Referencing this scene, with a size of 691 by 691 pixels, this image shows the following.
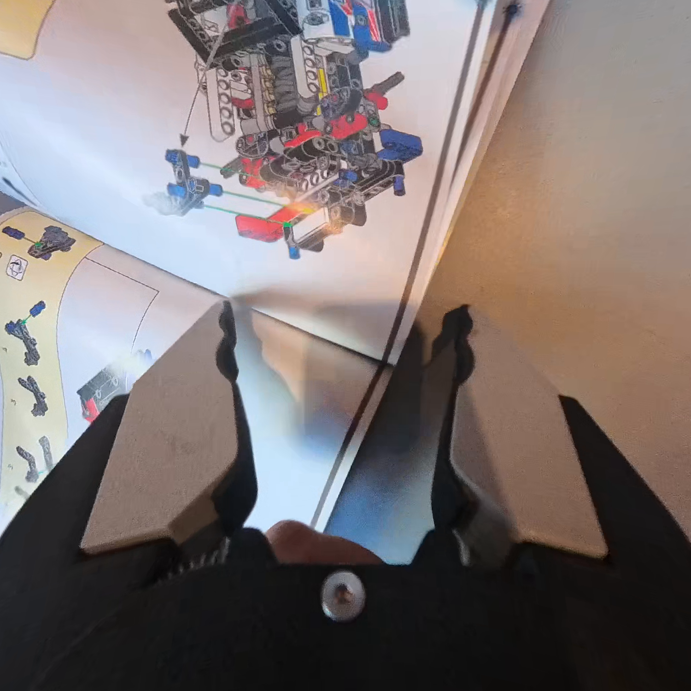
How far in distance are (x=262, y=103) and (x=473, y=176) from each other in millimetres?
82

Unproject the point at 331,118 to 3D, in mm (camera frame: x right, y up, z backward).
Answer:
(-5, 76, -122)

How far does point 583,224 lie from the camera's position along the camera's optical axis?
0.138 meters

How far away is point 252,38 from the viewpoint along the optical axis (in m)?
0.124

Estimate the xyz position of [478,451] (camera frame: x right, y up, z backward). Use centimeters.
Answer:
(2.7, -2.1, -7.5)

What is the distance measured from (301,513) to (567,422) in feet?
0.332

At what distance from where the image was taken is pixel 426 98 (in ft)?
0.404

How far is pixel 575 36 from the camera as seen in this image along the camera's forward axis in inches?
5.08

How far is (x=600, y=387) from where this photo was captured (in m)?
0.145

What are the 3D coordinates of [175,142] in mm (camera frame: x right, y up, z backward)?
(-57, 69, -124)

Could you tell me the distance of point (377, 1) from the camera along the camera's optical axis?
0.125m

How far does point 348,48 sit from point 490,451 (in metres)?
0.135

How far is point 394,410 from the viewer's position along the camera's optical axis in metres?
0.166

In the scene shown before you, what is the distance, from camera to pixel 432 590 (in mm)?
51

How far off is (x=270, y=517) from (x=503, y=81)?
188 millimetres

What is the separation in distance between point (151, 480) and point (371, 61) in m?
0.141

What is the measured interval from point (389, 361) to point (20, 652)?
11.4cm

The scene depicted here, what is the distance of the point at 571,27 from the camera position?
0.129 m
